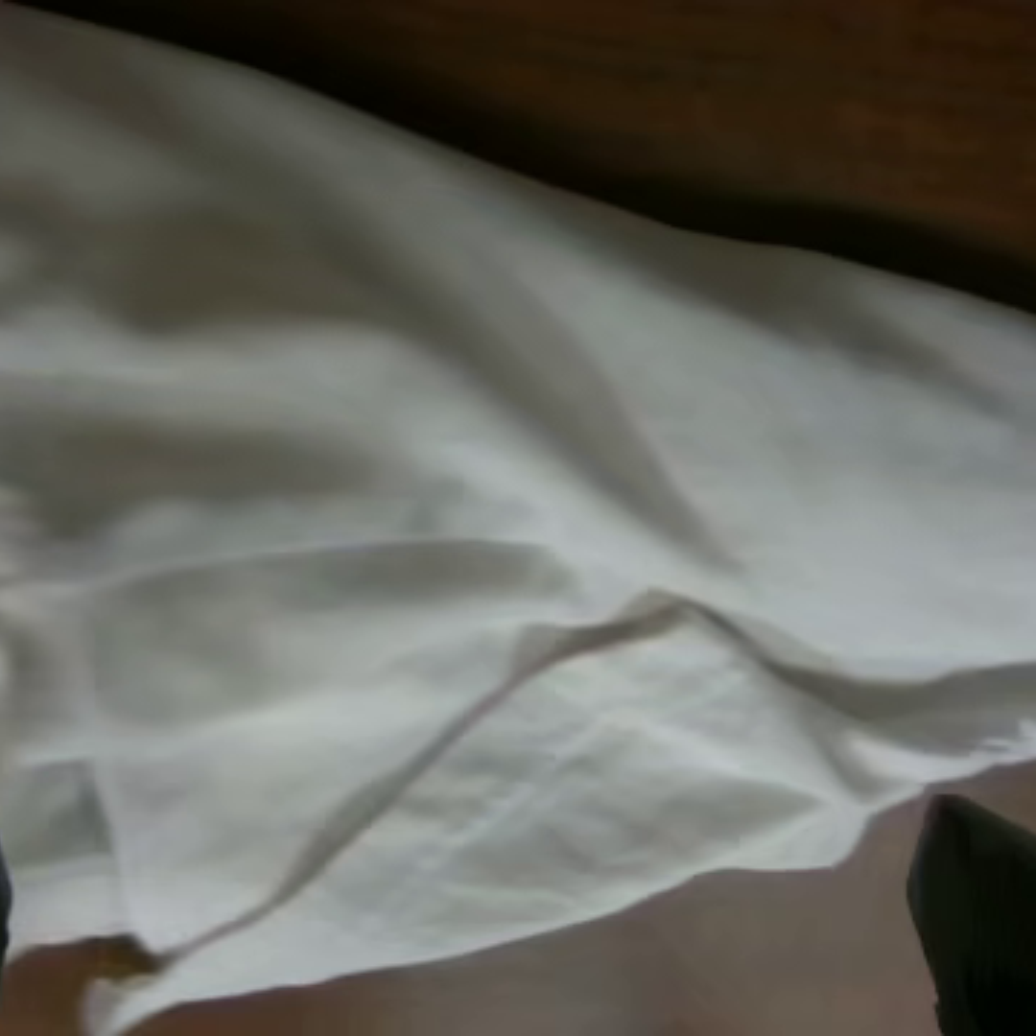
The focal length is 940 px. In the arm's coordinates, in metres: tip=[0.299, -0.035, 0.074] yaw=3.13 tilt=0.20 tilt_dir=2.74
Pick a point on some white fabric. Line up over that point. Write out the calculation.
White fabric: pixel (441, 545)
Spot straight below the gripper: (385, 512)
Error right in the image ≈ 0.009 m
Error up in the image ≈ -0.007 m
Image right, in the arm's axes = (cos(yaw), sin(yaw)) = (cos(3.13), sin(3.13)) = (-1.000, 0.012)
Image up, in the arm's axes = (-sin(yaw), cos(yaw)) = (-0.012, -1.000)
Move = error right × image right + error up × image up = 0.009 × (-1.000, 0.012) + (-0.007) × (-0.012, -1.000) = (-0.009, 0.007) m
Goal = tip + move = (0.299, -0.035) + (-0.009, 0.007) = (0.290, -0.028) m
Distance to move = √((-0.009)² + 0.007²) = 0.011 m
Lined up before moving (within 0.02 m)? 0.011 < 0.02, so yes
